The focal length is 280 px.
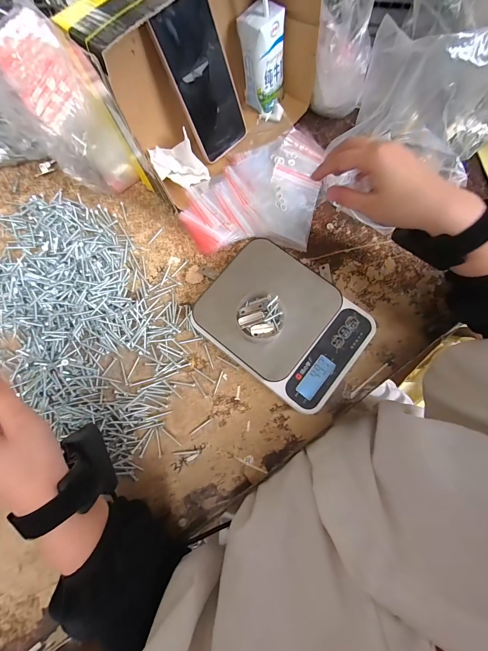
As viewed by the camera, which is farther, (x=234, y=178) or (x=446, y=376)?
(x=234, y=178)

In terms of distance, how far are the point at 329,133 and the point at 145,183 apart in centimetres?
29.0

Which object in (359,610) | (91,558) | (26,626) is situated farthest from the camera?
(26,626)

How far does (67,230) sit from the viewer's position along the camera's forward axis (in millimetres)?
391

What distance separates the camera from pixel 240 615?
207mm

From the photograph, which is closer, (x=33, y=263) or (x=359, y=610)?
(x=359, y=610)

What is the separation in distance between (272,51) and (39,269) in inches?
16.40

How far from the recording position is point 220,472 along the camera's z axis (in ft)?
1.080

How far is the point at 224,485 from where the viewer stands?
1.069 ft

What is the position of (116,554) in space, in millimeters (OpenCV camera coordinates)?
(-110, 197, 239)

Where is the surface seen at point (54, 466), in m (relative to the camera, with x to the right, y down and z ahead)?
(-0.157, 0.117, 0.232)

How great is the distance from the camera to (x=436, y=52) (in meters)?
0.289

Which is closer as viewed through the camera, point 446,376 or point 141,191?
point 446,376

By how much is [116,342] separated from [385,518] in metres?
0.328

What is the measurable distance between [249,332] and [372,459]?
0.547 ft

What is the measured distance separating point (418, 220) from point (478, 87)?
205mm

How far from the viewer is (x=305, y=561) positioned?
214 mm

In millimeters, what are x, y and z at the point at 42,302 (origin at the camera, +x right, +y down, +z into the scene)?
(-260, -29, 361)

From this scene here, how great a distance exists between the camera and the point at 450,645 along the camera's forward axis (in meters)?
0.136

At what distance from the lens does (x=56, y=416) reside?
1.106 feet

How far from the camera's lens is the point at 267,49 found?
0.363m

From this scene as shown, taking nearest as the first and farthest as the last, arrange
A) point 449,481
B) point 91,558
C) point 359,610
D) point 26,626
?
point 359,610 < point 449,481 < point 91,558 < point 26,626

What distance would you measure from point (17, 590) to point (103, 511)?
169 mm
